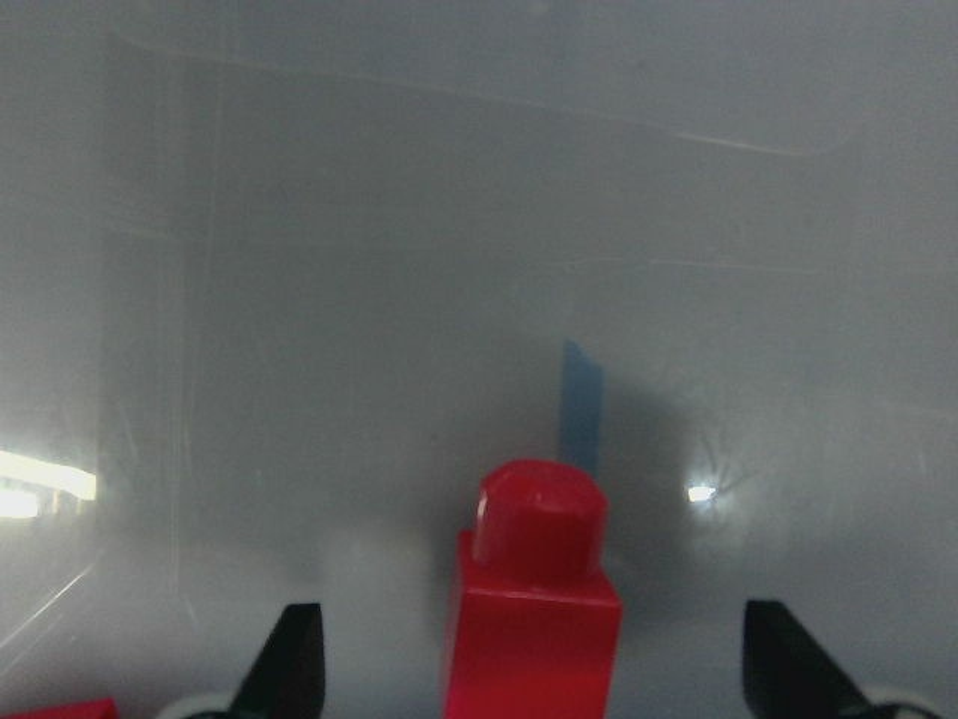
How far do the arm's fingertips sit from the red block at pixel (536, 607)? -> Roughly 2.5 cm
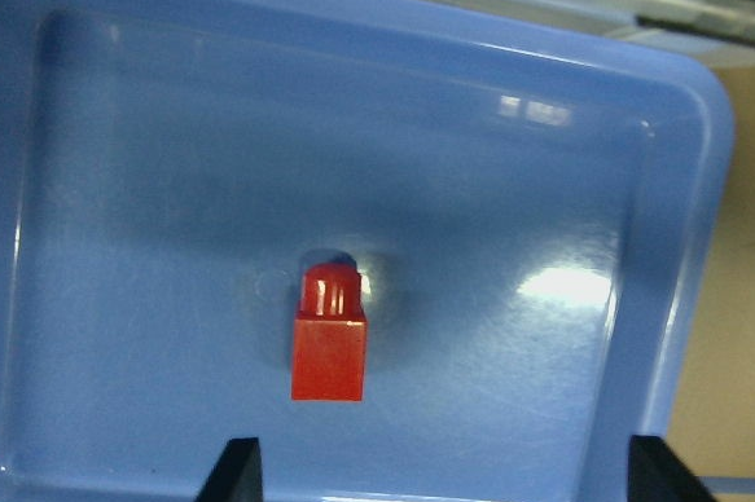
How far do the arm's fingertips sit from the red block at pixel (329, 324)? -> Roughly 10.4 cm
